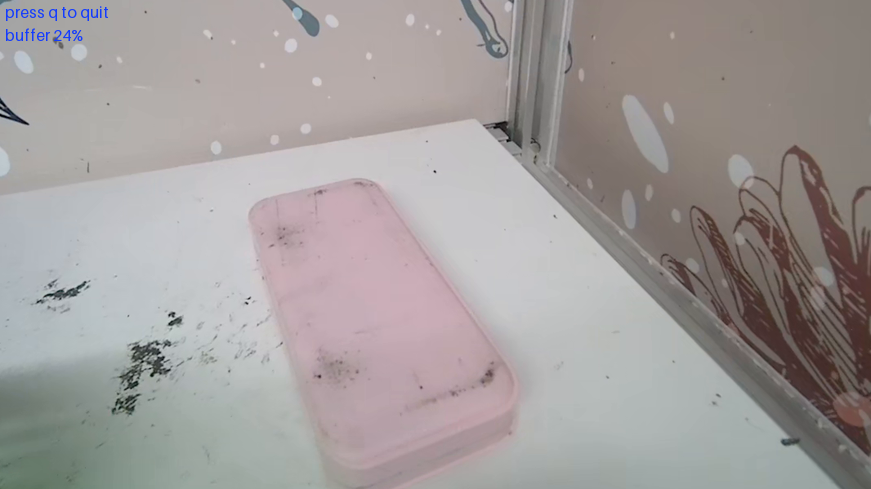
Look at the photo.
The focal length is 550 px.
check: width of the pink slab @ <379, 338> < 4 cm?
no

